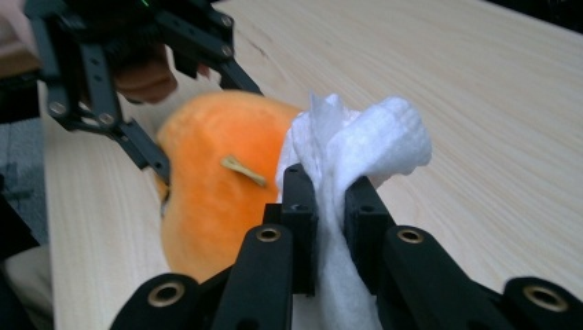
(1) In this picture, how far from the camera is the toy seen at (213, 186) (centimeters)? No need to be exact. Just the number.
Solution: 12
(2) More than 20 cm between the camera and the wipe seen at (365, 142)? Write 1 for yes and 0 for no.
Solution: 0
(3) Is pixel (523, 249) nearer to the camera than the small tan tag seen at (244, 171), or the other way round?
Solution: small tan tag seen at (244, 171)
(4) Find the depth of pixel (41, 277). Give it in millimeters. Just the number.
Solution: 294
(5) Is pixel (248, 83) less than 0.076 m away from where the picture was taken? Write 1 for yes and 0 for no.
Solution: 0
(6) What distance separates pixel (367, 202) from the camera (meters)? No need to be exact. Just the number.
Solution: 0.08
